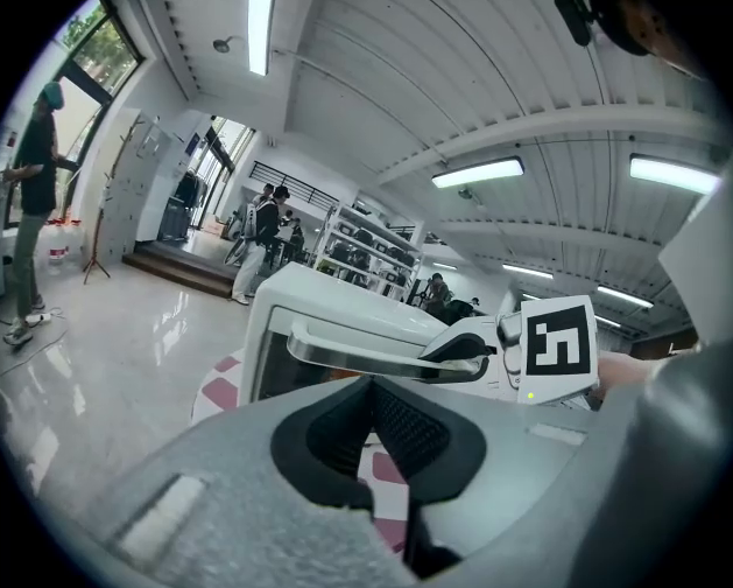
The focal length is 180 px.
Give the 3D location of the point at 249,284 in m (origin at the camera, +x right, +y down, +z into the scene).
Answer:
(-1.615, -0.131, 2.175)

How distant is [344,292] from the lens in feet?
0.946

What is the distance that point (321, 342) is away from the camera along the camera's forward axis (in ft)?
0.505

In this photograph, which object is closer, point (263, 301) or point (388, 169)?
point (263, 301)

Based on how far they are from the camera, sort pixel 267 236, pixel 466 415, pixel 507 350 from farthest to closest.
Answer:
pixel 267 236 > pixel 507 350 > pixel 466 415

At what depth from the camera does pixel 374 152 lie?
2.405 metres

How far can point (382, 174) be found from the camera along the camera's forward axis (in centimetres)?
290.0

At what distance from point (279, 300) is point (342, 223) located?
9.146 feet

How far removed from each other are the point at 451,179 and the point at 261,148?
566.3 centimetres

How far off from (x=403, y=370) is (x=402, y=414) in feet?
0.389

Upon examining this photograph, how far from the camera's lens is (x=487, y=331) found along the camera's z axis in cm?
17.4

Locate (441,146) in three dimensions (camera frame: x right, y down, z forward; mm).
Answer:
(920, -1813, 1670)

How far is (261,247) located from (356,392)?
8.174 ft

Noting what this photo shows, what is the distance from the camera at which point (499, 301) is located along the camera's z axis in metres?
4.092

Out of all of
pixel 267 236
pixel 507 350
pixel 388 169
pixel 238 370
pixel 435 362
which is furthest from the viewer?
pixel 388 169

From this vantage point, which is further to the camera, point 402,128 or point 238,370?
point 402,128

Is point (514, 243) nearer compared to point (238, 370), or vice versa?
point (238, 370)

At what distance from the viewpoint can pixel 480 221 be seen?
3.025 meters

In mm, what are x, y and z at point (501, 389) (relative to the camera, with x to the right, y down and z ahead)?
(134, 96, 138)

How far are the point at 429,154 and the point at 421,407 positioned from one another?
2.749 m

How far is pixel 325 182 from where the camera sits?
4340mm

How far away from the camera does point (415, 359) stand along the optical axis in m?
0.195

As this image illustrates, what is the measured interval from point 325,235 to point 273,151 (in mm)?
4427
